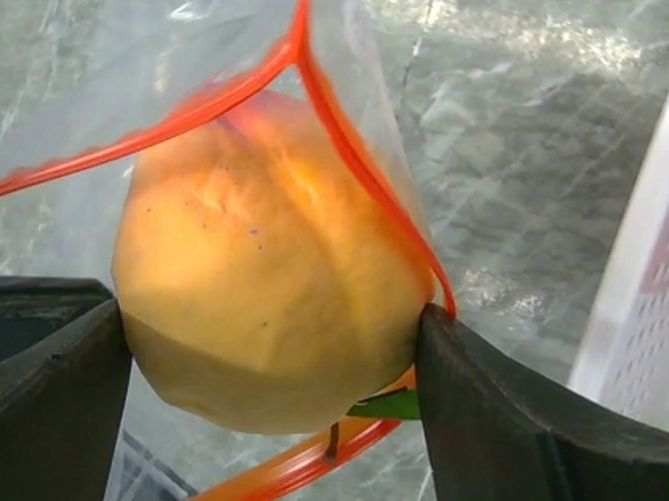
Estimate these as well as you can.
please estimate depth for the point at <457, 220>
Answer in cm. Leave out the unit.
29.7
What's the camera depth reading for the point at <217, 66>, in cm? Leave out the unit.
35.2
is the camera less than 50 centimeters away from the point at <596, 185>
Yes
